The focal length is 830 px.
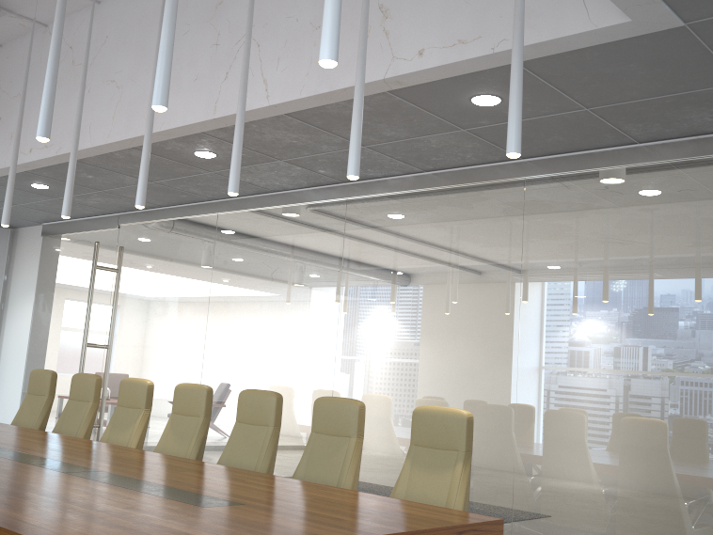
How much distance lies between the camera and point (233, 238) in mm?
9477

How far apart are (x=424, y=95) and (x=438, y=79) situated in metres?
0.36

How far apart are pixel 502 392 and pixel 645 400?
1184 mm

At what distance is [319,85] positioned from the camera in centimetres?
583

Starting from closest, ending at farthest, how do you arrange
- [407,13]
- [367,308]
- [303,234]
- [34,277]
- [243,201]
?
[407,13]
[367,308]
[303,234]
[243,201]
[34,277]

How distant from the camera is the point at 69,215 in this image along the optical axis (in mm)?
6540

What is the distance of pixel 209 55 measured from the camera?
672 centimetres

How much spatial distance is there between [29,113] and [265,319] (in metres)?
3.30

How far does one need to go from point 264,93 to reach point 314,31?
0.61 metres

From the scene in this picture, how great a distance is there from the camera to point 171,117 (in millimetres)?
6922

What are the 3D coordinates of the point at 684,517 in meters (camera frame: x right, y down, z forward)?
(2.27, 1.73, 5.96)

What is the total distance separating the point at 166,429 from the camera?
688 centimetres

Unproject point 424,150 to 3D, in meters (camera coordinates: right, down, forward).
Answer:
(0.58, -0.99, 7.11)

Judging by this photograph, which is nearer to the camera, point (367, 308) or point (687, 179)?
point (687, 179)

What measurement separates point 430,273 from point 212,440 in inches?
130

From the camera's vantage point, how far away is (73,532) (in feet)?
9.93

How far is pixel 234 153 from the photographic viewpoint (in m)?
5.28

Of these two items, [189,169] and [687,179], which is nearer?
[687,179]

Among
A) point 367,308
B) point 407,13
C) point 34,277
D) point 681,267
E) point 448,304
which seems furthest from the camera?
point 34,277

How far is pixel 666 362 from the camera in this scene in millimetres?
6189

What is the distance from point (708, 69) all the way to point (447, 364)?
11.1 feet

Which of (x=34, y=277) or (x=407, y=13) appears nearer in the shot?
(x=407, y=13)

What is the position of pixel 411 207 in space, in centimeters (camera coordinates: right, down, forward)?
(52, -57, 790)
